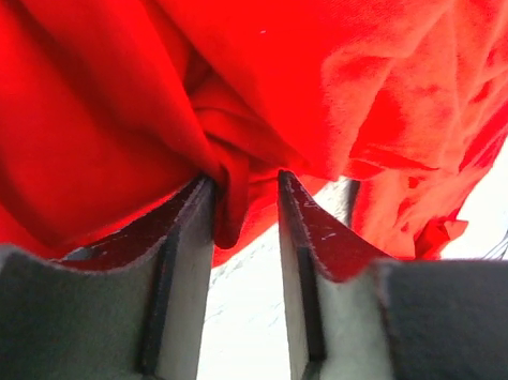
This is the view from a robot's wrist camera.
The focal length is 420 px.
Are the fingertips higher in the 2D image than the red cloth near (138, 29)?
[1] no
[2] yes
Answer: 1
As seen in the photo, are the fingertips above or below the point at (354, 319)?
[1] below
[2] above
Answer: 2
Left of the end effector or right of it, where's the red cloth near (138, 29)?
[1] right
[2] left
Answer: 2
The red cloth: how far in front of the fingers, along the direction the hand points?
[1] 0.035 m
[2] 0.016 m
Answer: 2
